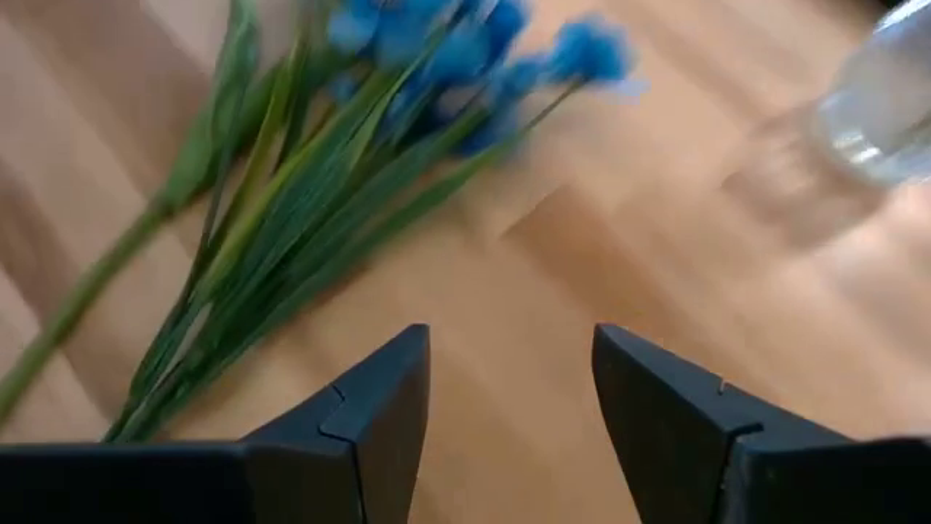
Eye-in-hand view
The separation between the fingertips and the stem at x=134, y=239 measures 13.2 cm.
